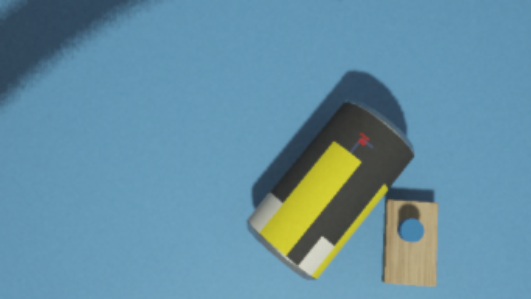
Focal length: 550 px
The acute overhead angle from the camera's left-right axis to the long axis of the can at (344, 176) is 50 degrees.
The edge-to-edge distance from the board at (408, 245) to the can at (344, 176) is 9 mm.
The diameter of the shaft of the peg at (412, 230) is 17 mm.
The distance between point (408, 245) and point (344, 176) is 85 mm.
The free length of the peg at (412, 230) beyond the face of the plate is 18 mm.
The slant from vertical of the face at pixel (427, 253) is 90 degrees.
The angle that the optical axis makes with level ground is 82 degrees.
